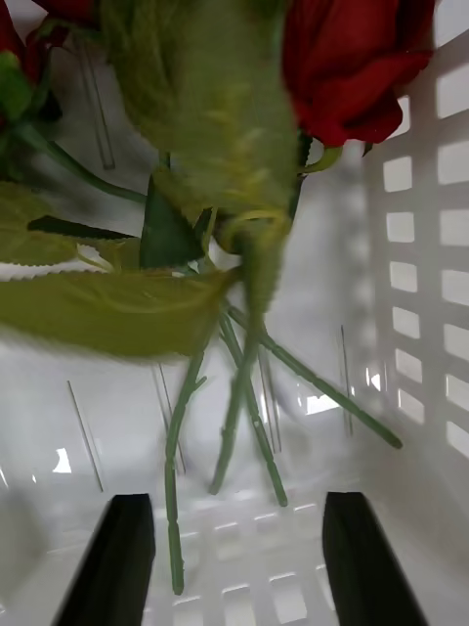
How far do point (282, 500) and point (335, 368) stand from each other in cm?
8.8

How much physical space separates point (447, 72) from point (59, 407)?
0.237 m

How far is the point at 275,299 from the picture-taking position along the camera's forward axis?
200 millimetres

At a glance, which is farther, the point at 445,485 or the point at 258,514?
the point at 258,514

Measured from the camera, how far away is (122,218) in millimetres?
192

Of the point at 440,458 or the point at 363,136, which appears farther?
the point at 440,458

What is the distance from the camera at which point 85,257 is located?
189mm

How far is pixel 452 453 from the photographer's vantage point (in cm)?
18.8

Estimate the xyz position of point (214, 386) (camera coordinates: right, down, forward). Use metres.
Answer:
(-0.009, 0.041, 0.220)

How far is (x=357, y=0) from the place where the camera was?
12.0 cm

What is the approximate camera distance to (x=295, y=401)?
22.8 centimetres

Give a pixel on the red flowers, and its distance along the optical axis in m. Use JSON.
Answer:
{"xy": [352, 67], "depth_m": 0.130}

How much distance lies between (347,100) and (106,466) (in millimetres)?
219

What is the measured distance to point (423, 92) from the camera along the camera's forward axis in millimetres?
155

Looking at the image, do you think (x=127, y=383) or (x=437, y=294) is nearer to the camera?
(x=437, y=294)

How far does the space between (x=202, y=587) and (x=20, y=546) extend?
108mm

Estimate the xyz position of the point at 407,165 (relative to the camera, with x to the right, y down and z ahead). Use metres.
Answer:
(0.081, -0.067, 0.173)

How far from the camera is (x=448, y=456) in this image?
0.191m
